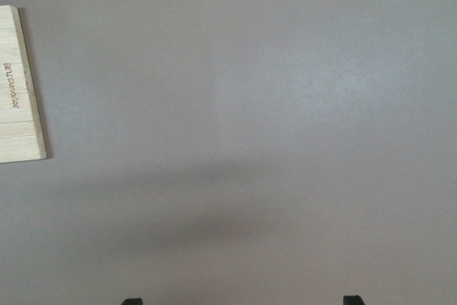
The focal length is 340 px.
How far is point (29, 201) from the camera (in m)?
0.581
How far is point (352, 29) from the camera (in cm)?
52.3
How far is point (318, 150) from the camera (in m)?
0.558
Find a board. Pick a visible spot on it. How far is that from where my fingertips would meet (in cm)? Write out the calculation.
Where the fingertips would meet: at (245, 300), depth ~ 16.4 cm
Board: at (13, 127), depth ~ 53.3 cm
Forward = object depth - fingertip depth = 53.3 - 16.4 = 36.9 cm
Right of the fingertips ~ -39.3 cm
Down from the fingertips ~ -13.8 cm
Distance = sqrt(forward**2 + right**2 + down**2) = sqrt(36.9**2 + (-39.3)**2 + (-13.8)**2) = 55.6 cm
